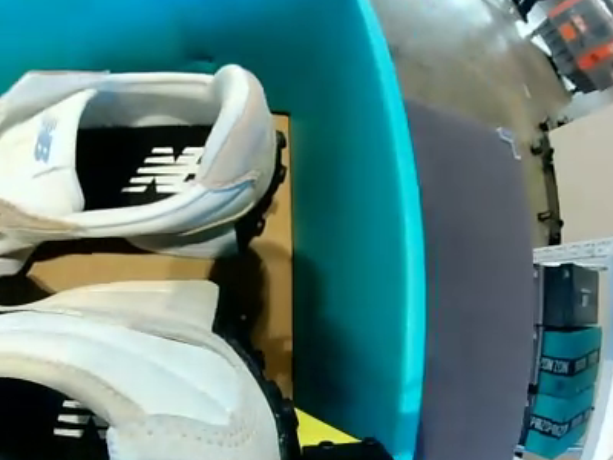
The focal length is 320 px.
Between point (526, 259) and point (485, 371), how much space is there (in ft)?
0.492

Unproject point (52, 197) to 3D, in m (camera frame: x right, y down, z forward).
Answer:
(-0.102, -0.019, 0.103)

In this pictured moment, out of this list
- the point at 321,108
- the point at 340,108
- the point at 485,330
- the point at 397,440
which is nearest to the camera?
the point at 397,440

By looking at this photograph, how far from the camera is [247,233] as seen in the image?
20.6 cm

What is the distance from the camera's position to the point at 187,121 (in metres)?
0.177

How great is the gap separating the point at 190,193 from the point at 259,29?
0.118 m

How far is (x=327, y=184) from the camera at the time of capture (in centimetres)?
17.8

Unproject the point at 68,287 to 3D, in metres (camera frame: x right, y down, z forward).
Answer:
(-0.166, 0.034, 0.179)

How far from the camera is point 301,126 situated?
22.1 centimetres

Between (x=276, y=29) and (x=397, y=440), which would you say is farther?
(x=276, y=29)

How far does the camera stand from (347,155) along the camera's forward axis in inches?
6.01

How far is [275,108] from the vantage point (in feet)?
0.806

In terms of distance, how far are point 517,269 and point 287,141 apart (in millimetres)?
294

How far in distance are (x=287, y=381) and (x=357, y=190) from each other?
14.9 centimetres

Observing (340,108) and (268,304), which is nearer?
(340,108)

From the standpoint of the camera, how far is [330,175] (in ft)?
0.568

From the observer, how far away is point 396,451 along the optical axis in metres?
0.094

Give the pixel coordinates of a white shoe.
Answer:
(86, 374)
